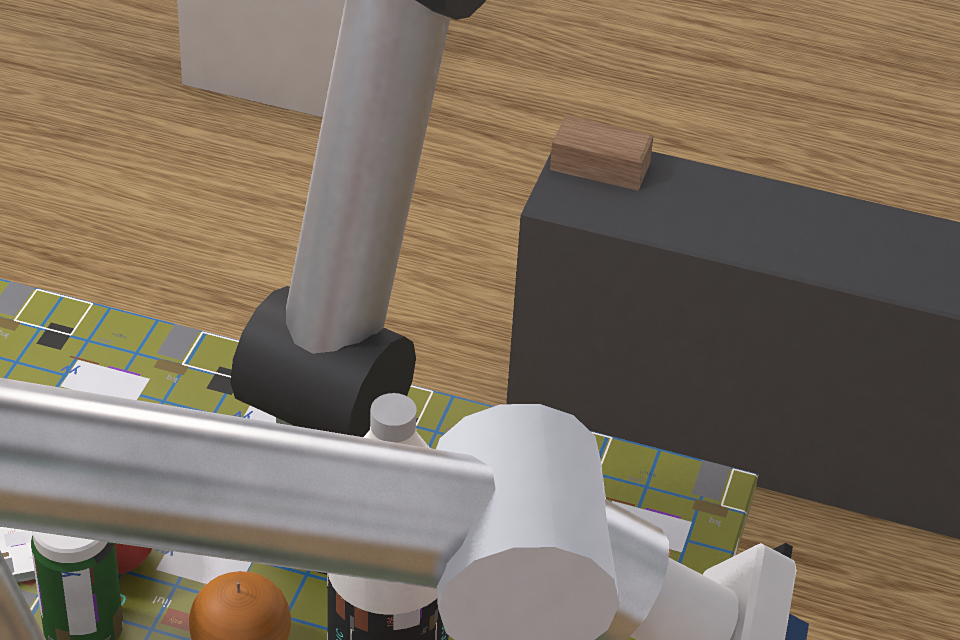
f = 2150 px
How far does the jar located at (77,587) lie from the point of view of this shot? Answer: approximately 1.57 metres
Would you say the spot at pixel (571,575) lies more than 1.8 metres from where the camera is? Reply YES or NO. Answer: NO
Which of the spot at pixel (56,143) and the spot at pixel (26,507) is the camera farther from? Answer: the spot at pixel (56,143)
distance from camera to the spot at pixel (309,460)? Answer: approximately 1.06 metres
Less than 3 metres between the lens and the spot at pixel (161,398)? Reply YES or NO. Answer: YES
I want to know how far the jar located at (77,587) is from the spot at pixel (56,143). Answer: approximately 1.94 metres
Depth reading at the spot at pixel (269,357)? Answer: approximately 1.62 metres
